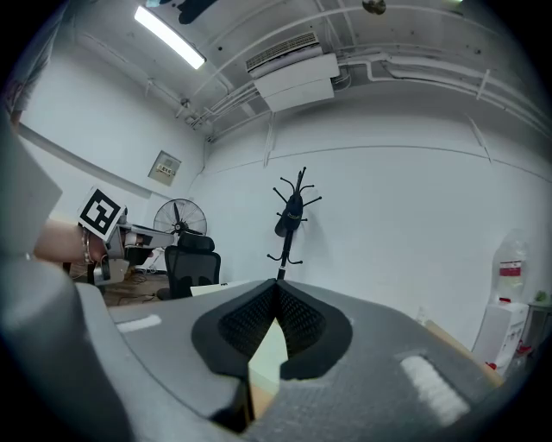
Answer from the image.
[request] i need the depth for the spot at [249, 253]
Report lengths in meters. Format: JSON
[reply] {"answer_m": 1.24}
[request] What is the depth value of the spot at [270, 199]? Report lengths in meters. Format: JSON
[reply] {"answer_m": 1.31}
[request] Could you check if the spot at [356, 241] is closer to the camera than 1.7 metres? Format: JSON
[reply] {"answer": true}
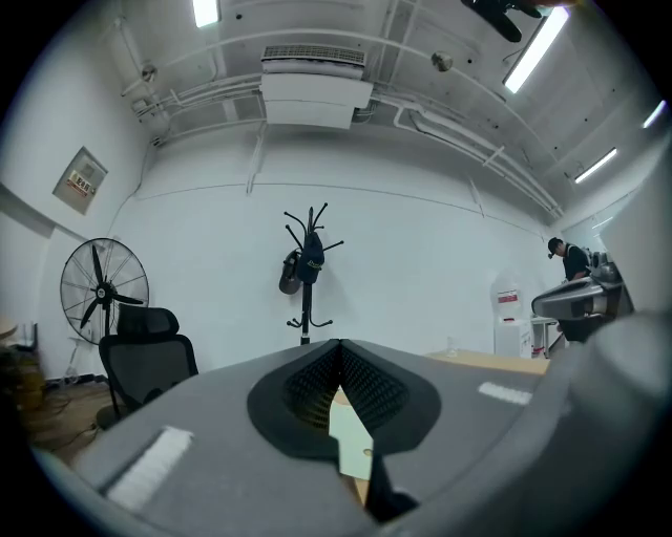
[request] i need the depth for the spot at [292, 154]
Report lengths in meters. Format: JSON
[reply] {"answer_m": 1.33}
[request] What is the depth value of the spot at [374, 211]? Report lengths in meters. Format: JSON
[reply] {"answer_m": 1.24}
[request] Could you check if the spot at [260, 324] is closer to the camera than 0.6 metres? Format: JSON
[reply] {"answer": false}
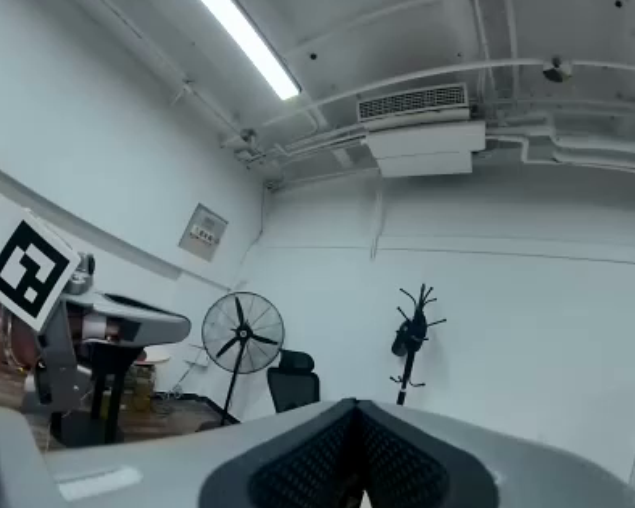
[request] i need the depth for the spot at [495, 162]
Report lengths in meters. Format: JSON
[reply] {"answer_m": 1.86}
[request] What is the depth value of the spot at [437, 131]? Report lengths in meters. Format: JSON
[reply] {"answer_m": 1.59}
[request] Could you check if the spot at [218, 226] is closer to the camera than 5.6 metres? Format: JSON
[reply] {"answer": true}
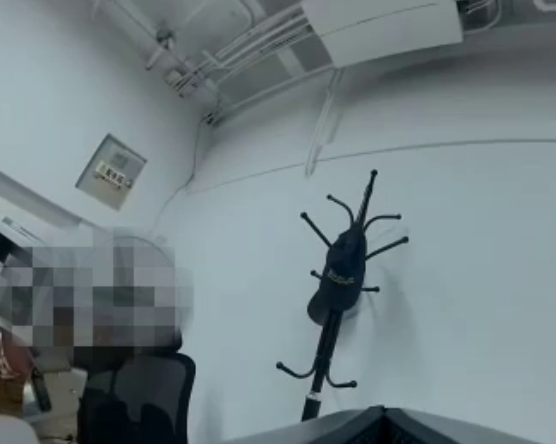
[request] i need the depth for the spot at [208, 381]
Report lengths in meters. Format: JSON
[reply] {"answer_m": 1.27}
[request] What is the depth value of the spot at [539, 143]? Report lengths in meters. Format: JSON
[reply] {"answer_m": 0.70}
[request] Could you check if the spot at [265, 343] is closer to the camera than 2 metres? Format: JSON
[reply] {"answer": true}
